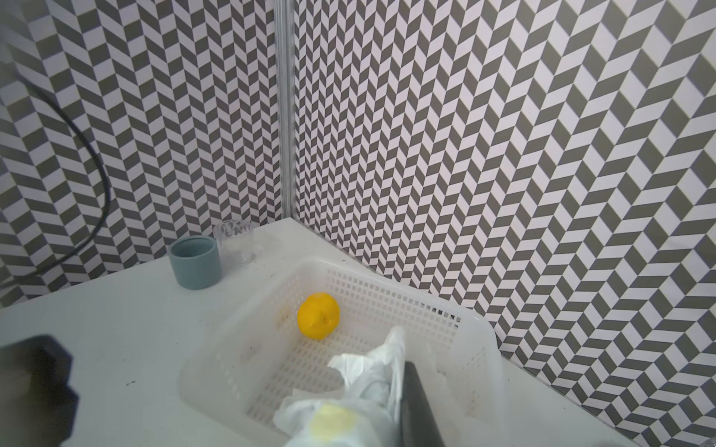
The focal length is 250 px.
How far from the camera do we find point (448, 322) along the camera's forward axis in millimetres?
422

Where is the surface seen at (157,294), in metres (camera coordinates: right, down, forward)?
(-0.409, 0.111, 0.473)

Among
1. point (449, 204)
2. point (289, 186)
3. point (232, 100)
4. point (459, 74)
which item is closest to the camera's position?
point (459, 74)

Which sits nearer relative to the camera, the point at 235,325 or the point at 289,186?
the point at 235,325

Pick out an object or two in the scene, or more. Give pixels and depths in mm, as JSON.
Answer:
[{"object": "yellow fruit", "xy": [318, 315], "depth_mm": 425}, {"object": "white basket", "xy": [445, 321], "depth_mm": 423}]

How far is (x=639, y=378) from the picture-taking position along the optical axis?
1.205ft

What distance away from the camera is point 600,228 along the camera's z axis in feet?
1.141

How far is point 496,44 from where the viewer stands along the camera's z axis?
0.358 m

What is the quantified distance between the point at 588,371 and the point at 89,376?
0.737m

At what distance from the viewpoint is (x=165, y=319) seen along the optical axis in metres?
0.430

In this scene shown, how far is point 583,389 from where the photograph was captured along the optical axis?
419 millimetres

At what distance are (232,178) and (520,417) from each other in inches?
30.28

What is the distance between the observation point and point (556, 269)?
394mm

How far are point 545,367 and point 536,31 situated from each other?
1.628ft

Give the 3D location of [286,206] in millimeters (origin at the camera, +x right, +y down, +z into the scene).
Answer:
(-265, -74, 779)

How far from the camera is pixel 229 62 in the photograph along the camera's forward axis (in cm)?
53.9

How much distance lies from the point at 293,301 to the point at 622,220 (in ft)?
1.645

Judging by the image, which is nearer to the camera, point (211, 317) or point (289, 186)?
point (211, 317)
